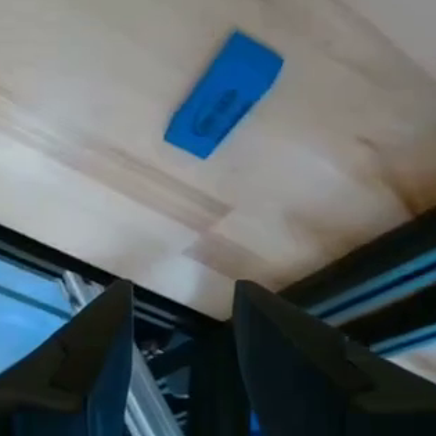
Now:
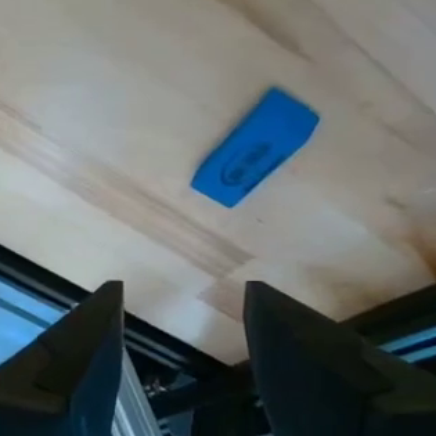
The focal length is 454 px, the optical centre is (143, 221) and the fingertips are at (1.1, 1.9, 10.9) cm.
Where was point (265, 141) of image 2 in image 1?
[231, 88]
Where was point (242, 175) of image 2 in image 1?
[212, 124]
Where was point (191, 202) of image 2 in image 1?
[167, 158]
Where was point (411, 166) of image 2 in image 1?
[378, 103]
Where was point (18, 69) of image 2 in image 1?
out of view
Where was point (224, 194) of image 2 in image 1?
[197, 146]
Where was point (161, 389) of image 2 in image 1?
[158, 352]
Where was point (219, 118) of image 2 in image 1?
[185, 70]
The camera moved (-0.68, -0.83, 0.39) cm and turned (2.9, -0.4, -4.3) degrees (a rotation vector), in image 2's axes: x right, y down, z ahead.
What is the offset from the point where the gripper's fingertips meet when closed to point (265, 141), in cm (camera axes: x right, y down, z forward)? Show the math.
Same point in image 1: (231, 88)
Lens distortion: small
Without the rotation = (231, 88) rotated by (-2.9, 0.4, 4.3) degrees = (242, 119)
Shift in x = 242 - 265 = -23 px
Pixels from centre = 242 - 143 = 99 px
Depth = (focal length * move right - pixels from centre * move ahead) / shift = (454 * (-0.68) - 99 * 0.39) / (-23) = (-308.72 - 38.61) / (-23) = -347.33 / (-23) = 15.1 cm
Right of the camera = (x - centre x) * depth / focal length = (265 - 143) * 15.1 / 454 = 4.1 cm
Down from the camera = (y - centre y) * depth / focal length = (141 - 221) * 15.1 / 454 = -2.7 cm
From the fingertips = (right, down, depth) - fingertips = (4.1, -2.7, 15.1) - (1.1, 1.9, 10.9) = (3.0, -4.6, 4.2) cm
Is that point where the fingertips would close? no
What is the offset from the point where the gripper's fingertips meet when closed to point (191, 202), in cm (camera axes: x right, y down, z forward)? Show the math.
Same point in image 1: (167, 158)
Lens distortion: small
Without the rotation = (167, 158) rotated by (-2.9, 0.4, 4.3) degrees = (174, 183)
Shift in y = 183 - 202 = -19 px
Pixels from centre = 183 - 221 = -38 px
Depth = (focal length * move down - pixels from centre * move ahead) / shift = (454 * (-0.83) - (-38) * 0.39) / (-19) = (-376.82 - (-14.82)) / (-19) = -362 / (-19) = 19.1 cm
Right of the camera = (x - centre x) * depth / focal length = (191 - 143) * 19.1 / 454 = 2.0 cm
Down from the camera = (y - centre y) * depth / focal length = (202 - 221) * 19.1 / 454 = -0.8 cm
From the fingertips = (right, down, depth) - fingertips = (2.0, -0.8, 19.1) - (1.1, 1.9, 10.9) = (0.9, -2.7, 8.2) cm
Is that point where the fingertips would close? no
